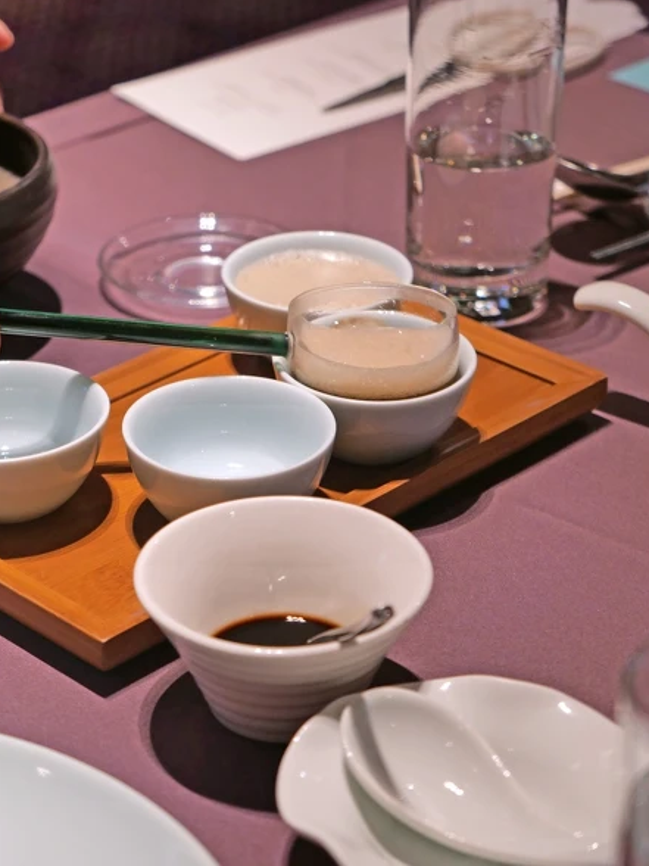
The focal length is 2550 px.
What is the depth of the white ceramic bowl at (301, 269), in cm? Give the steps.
Edge pixels: (232, 312), (399, 251)
Actual span ≈ 7.6 cm
Apparent span = √((399 − 232)² + (312 − 251)²) = 178 px
Depth = focal length × actual span / apparent span = 2550 × 7.6 / 178 = 108.9 cm
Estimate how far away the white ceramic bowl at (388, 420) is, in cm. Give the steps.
Edge pixels: (276, 376), (476, 352)
Actual span ≈ 8.1 cm
Apparent span = √((476 − 276)² + (376 − 352)²) = 201 px
Depth = focal length × actual span / apparent span = 2550 × 8.1 / 201 = 102.8 cm
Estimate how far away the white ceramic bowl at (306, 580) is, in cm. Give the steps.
Edge pixels: (197, 688), (420, 541)
Actual span ≈ 9.2 cm
Apparent span = √((420 − 197)² + (688 − 541)²) = 267 px
Depth = focal length × actual span / apparent span = 2550 × 9.2 / 267 = 87.9 cm
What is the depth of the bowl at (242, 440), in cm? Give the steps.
Edge pixels: (128, 460), (335, 421)
Actual span ≈ 8.0 cm
Apparent span = √((335 − 128)² + (460 − 421)²) = 211 px
Depth = focal length × actual span / apparent span = 2550 × 8.0 / 211 = 96.7 cm
